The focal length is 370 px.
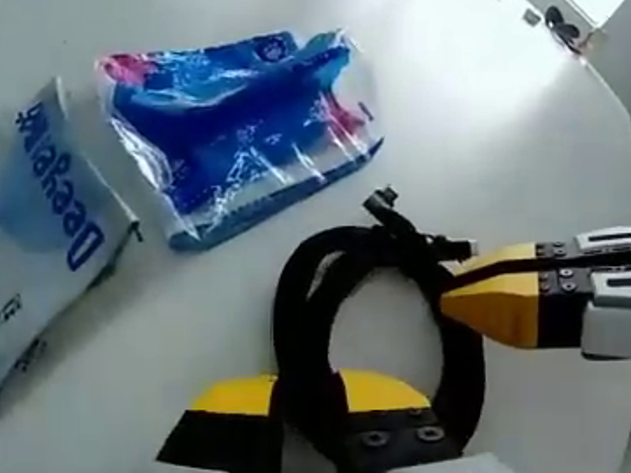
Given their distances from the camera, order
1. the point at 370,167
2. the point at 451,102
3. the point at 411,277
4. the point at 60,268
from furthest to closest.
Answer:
the point at 451,102 → the point at 370,167 → the point at 411,277 → the point at 60,268

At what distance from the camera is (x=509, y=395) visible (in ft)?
0.542

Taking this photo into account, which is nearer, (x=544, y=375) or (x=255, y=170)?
(x=255, y=170)

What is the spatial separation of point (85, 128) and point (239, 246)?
9.1 cm

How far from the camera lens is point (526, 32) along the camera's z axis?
0.661 metres

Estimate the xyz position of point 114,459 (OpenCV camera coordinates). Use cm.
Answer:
(-6.5, 7.4, 9.2)

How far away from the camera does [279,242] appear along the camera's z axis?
0.511ft

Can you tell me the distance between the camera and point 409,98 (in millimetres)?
254

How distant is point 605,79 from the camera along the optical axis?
1368 millimetres

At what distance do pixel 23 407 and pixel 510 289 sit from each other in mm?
179

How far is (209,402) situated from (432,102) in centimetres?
26.1

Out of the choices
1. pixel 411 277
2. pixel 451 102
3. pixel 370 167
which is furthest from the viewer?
pixel 451 102

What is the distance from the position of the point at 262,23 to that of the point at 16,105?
175 mm

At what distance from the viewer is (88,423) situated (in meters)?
0.094

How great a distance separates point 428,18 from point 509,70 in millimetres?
135

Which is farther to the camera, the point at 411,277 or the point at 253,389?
the point at 411,277

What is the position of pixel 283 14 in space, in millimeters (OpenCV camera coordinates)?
(-25, -171, 248)

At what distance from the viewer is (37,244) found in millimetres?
98

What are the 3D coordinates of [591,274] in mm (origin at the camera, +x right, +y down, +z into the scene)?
(107, 17, 114)

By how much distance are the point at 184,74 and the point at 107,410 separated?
0.161m

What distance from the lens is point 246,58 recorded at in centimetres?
19.7

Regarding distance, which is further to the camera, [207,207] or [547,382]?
[547,382]

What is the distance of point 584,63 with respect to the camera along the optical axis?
0.978 m
